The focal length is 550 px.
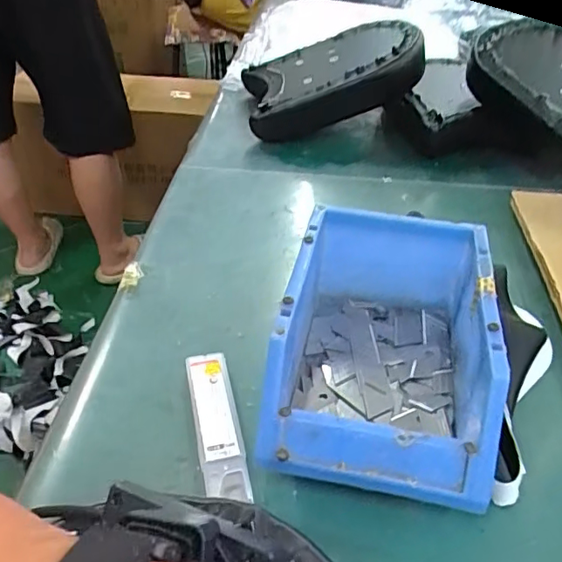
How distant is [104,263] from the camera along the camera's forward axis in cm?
140.5

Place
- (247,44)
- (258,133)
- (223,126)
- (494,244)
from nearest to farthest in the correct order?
(494,244) < (258,133) < (223,126) < (247,44)

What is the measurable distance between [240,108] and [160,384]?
0.452m

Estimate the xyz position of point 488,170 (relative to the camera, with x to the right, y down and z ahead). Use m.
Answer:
(0.226, -0.120, 0.603)

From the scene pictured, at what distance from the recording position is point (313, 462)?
0.910ft

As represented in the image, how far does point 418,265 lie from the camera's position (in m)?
0.396

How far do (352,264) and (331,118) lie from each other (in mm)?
266

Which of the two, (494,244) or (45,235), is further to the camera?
(45,235)

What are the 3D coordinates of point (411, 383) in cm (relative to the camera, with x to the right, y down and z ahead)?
(8.3, 6.5, 35.0)

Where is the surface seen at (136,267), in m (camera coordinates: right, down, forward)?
(-0.111, -0.010, 0.426)

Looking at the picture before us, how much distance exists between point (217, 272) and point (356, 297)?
0.111 metres

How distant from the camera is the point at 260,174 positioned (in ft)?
1.845

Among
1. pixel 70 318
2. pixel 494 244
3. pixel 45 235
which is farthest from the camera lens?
pixel 45 235

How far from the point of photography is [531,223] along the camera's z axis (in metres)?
0.482

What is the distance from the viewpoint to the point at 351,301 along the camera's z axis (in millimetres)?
414

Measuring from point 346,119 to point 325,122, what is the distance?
28 mm

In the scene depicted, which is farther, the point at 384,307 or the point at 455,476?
the point at 384,307

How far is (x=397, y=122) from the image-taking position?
0.652 meters

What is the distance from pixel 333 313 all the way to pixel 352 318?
0.046 ft

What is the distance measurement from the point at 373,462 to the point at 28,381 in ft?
3.794

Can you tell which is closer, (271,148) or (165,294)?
(165,294)

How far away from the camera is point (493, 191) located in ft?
1.849

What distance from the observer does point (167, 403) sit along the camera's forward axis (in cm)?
34.0
